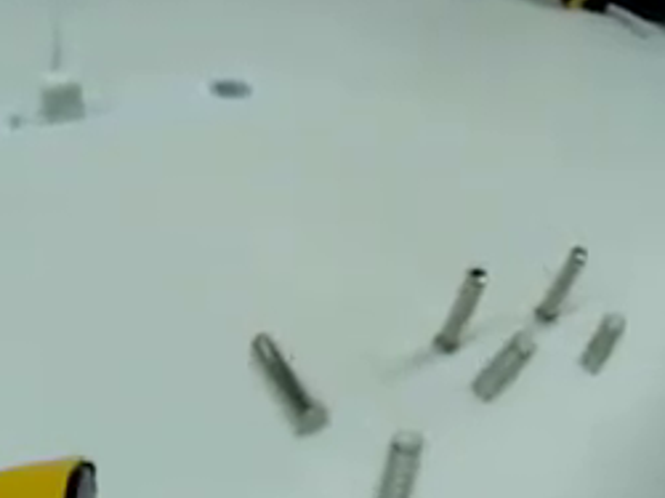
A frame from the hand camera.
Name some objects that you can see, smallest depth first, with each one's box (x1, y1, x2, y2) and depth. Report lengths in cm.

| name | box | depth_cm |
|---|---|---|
| metal bolt | [253, 333, 327, 437] | 25.6 |
| metal bolt | [434, 269, 487, 354] | 32.4 |
| metal bolt | [471, 330, 535, 402] | 32.6 |
| metal bolt | [580, 314, 625, 373] | 34.6 |

